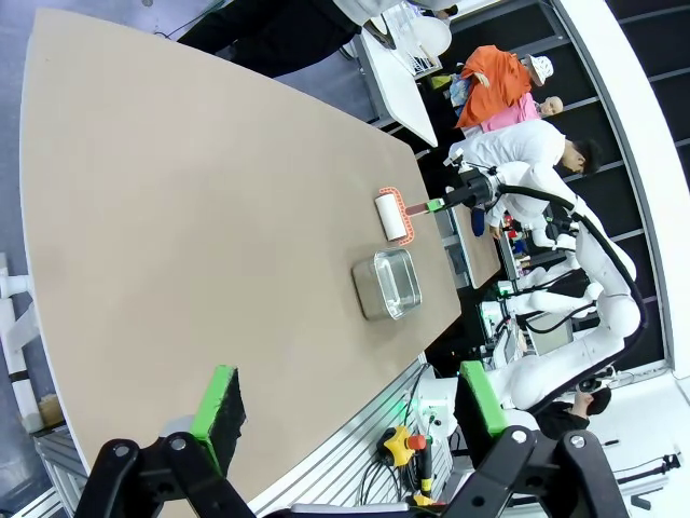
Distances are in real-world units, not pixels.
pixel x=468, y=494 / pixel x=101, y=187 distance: 393 mm
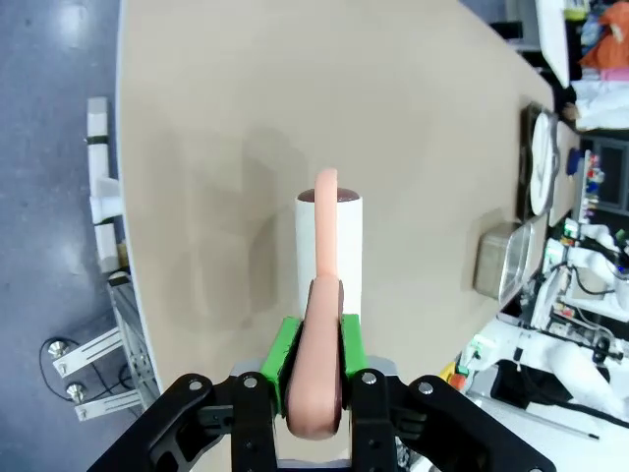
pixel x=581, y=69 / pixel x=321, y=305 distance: 2983 mm
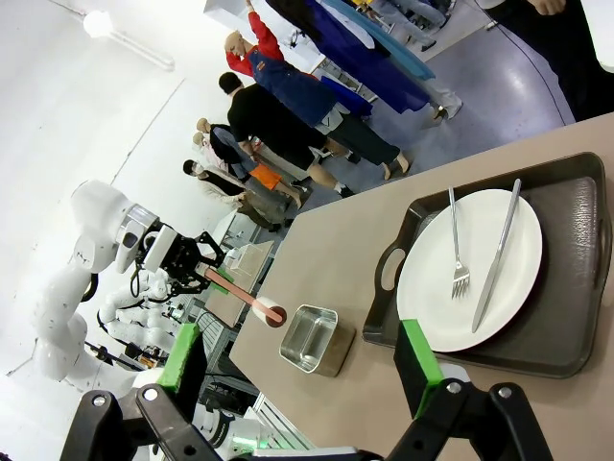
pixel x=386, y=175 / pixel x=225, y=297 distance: 1576 mm
